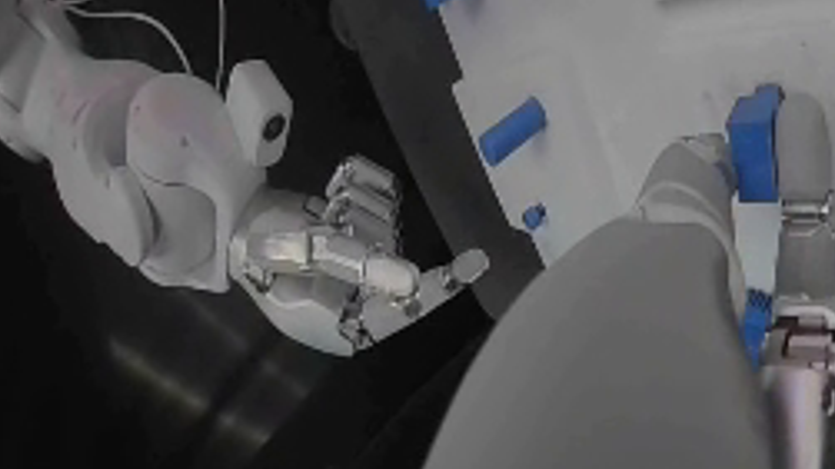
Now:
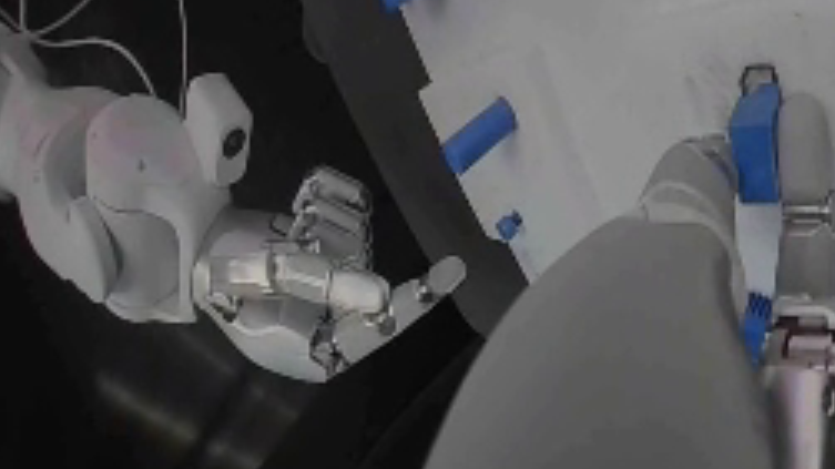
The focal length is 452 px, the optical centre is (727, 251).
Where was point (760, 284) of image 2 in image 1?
[759, 280]
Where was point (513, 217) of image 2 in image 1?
[538, 209]
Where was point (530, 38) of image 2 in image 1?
[563, 45]
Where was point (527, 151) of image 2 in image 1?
[555, 148]
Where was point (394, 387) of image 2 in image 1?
[407, 370]
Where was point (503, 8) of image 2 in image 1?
[539, 16]
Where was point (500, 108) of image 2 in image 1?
[531, 107]
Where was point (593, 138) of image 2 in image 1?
[618, 141]
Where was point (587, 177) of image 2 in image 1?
[610, 177]
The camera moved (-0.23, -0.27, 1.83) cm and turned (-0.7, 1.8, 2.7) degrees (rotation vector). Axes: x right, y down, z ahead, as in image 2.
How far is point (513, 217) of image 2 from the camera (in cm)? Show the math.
Same point in image 1: (538, 209)
Lens distortion: too large to triangulate
Depth ≈ 26.6 cm
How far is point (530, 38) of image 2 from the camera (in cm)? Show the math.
Same point in image 1: (563, 45)
Lens distortion: too large to triangulate
Depth ≈ 19.6 cm
